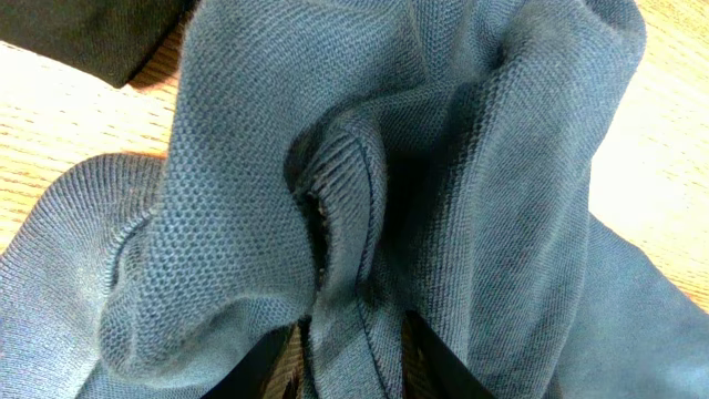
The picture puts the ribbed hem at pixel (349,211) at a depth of 85 mm.
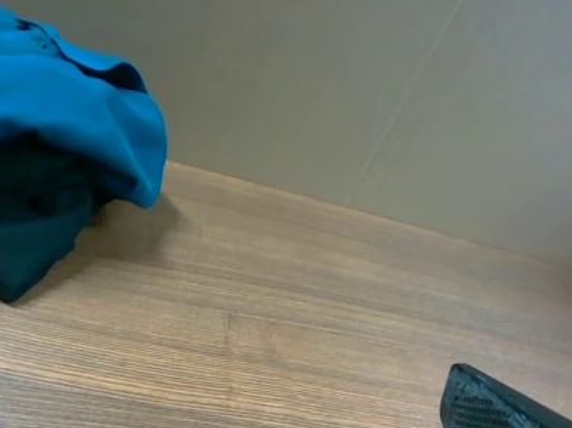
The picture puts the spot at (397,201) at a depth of 683 mm.
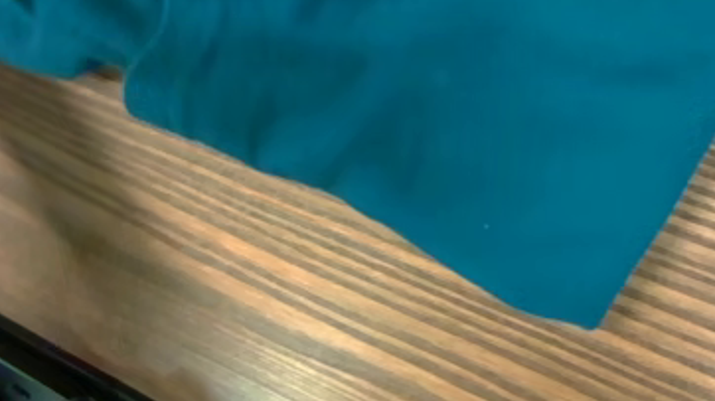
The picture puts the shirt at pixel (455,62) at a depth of 206 mm.
